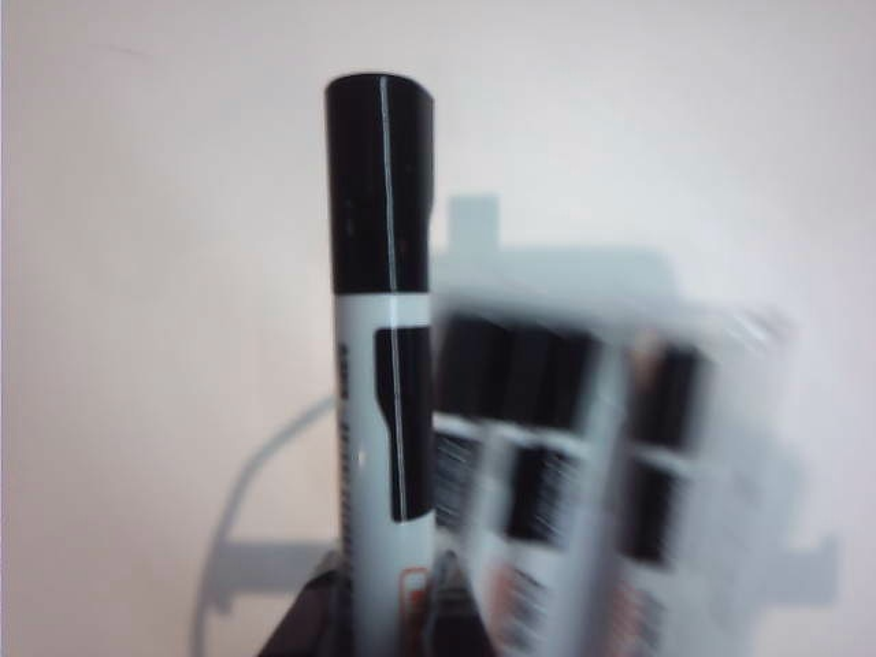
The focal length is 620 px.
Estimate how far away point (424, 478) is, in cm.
9.0
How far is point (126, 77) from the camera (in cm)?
21.5
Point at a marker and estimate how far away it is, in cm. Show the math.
Position in the image: (378, 112)
Endpoints: (336, 364), (428, 364)
Apparent size = 428 − 336 = 92 px
Actual size ≈ 1.3 cm
Distance = focal length × actual size / apparent size = 620 × 1.3 / 92 = 8.8 cm
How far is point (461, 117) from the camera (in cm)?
20.6
